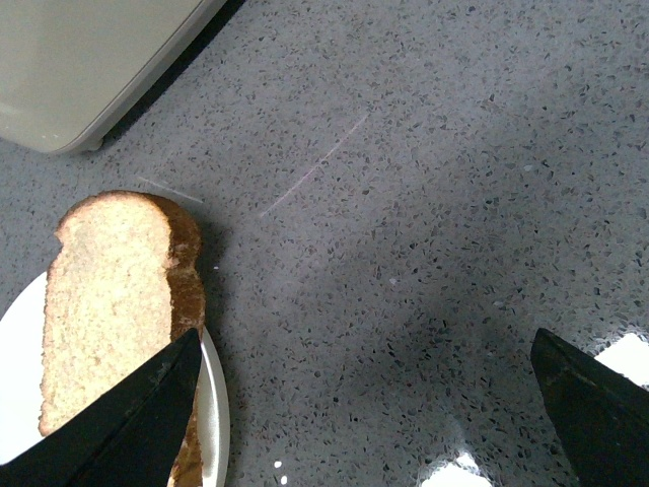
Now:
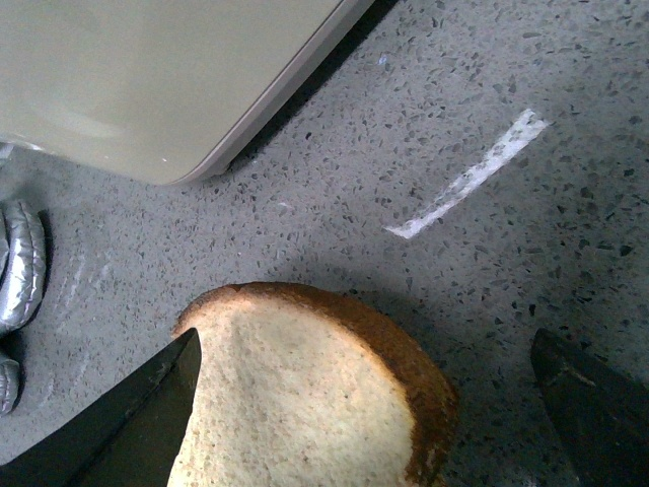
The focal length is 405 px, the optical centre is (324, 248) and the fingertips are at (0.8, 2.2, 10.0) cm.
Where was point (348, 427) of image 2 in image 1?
[147, 249]
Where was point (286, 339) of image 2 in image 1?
[120, 216]
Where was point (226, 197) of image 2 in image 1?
[99, 165]
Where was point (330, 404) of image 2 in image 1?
[140, 241]
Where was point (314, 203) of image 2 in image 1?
[155, 163]
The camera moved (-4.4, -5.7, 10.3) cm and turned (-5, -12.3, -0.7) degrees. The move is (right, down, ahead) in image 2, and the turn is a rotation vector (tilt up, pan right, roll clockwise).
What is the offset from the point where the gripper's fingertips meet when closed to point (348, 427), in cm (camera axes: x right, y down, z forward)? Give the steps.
Same point in image 1: (147, 249)
Lens distortion: small
Without the rotation = (147, 249) rotated by (5, 12.3, 0.7) degrees = (243, 213)
Shift in y = 213 - 427 = -214 px
Pixels from centre = 213 - 248 = -35 px
Depth = (focal length * move down - pixels from centre * move ahead) / shift = (405 * (-5.7) - (-35) * 10.3) / (-214) = (-2308.5 - (-360.5)) / (-214) = -1948 / (-214) = 9.1 cm
Right of the camera = (x - centre x) * depth / focal length = (348 - 324) * 9.1 / 405 = 0.5 cm
Down from the camera = (y - centre y) * depth / focal length = (427 - 248) * 9.1 / 405 = 4.0 cm
Offset = (right, down, depth) - fingertips = (0.5, 4.0, 9.1) - (0.8, 2.2, 10.0) = (-0.3, 1.8, -0.9) cm
Would closing now pinch that exact spot? maybe
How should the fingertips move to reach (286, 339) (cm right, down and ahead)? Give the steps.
Same point in image 1: (120, 216)
Lens distortion: small
Without the rotation = (120, 216) rotated by (5, 12.3, 0.7) degrees = (219, 182)
Shift in y = 182 - 339 = -157 px
Pixels from centre = 182 - 248 = -66 px
Depth = (focal length * move down - pixels from centre * move ahead) / shift = (405 * (-5.7) - (-66) * 10.3) / (-157) = (-2308.5 - (-679.8)) / (-157) = -1628.7 / (-157) = 10.4 cm
Right of the camera = (x - centre x) * depth / focal length = (286 - 324) * 10.4 / 405 = -1.0 cm
Down from the camera = (y - centre y) * depth / focal length = (339 - 248) * 10.4 / 405 = 2.3 cm
Offset = (right, down, depth) - fingertips = (-1.0, 2.3, 10.4) - (0.8, 2.2, 10.0) = (-1.8, 0.1, 0.4) cm
Would closing now pinch that exact spot? yes
